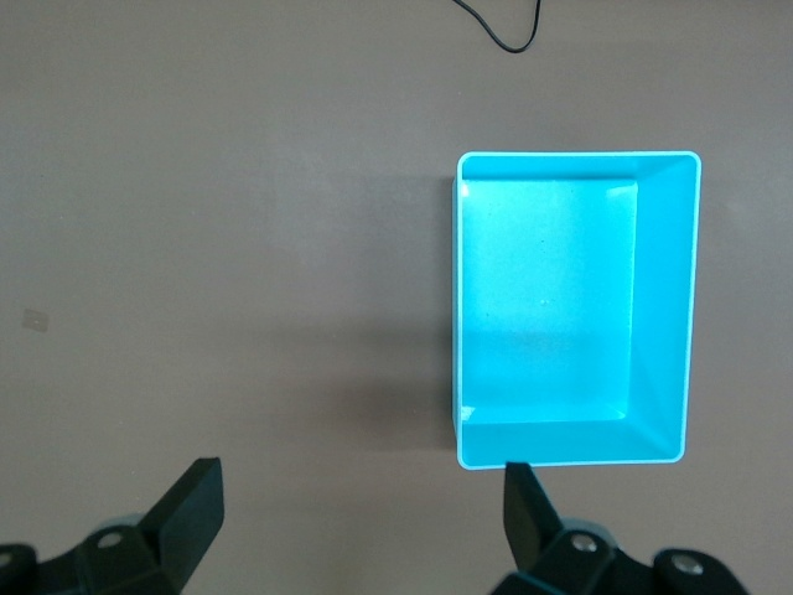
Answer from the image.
Judging by the image, how wide do you think the box is?
0.245 m
